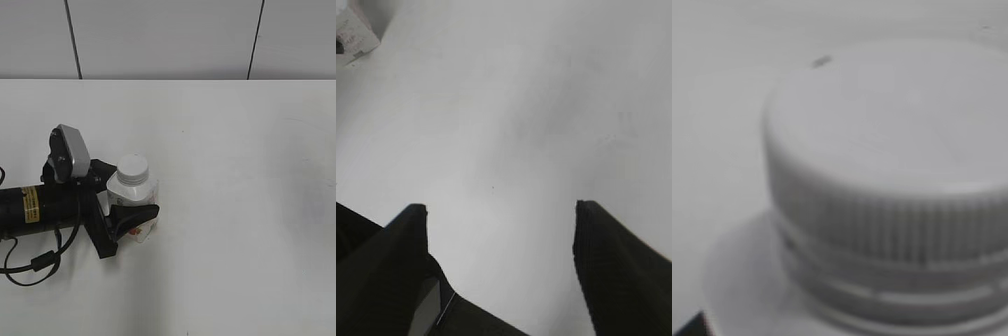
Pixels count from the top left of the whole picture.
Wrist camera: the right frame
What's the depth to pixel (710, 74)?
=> 31.7 centimeters
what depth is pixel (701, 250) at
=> 20.7 centimeters
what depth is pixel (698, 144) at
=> 26.2 centimeters
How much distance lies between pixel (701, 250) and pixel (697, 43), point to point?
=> 18.0 centimeters
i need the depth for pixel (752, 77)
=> 31.1 centimeters
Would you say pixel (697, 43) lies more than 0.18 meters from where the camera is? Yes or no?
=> yes
